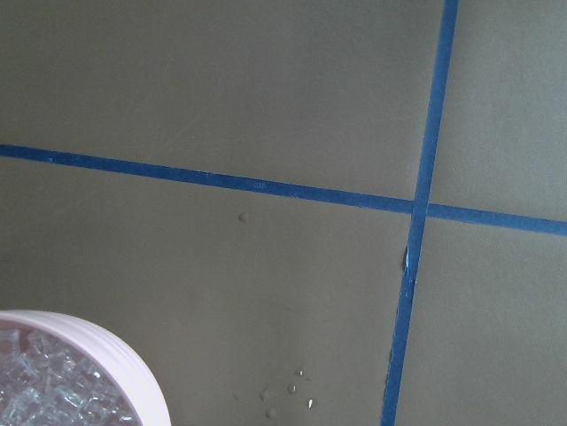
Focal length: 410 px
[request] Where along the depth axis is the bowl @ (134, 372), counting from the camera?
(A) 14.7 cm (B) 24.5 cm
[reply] B
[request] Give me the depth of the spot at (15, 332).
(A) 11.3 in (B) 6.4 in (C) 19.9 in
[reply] A
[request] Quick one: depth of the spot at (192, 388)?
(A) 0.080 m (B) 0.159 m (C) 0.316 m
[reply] C
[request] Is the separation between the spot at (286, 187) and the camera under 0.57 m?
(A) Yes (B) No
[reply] A
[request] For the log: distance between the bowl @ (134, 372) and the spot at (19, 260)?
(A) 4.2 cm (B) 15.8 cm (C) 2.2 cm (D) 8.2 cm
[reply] B
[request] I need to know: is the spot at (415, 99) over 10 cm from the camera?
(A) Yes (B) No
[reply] A
